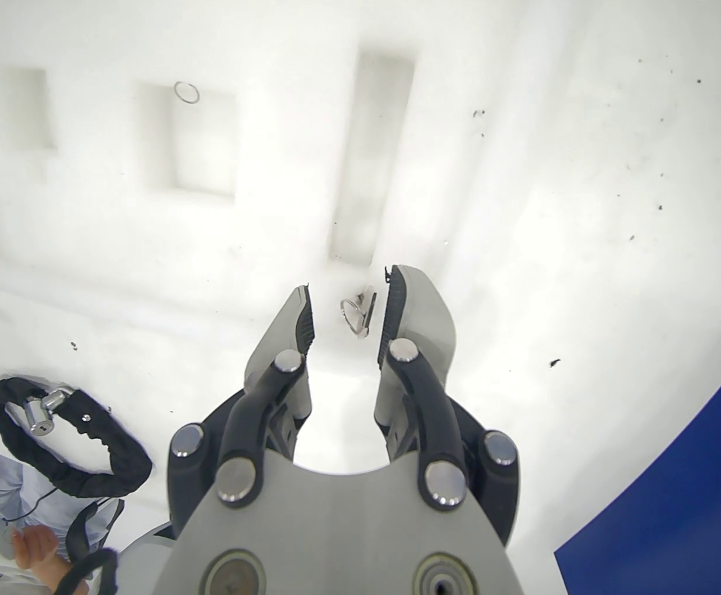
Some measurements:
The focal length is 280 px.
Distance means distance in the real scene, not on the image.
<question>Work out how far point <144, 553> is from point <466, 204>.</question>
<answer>They're about 27.6 in apart.</answer>
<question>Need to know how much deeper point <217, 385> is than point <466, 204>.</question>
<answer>Roughly 3.5 in.</answer>
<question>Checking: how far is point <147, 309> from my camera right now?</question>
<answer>Maybe 7.9 in.</answer>
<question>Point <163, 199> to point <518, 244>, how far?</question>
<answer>Approximately 7.9 in.</answer>
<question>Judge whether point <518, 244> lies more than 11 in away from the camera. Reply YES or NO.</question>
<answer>NO.</answer>
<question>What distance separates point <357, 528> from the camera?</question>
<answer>2.1 in or so.</answer>
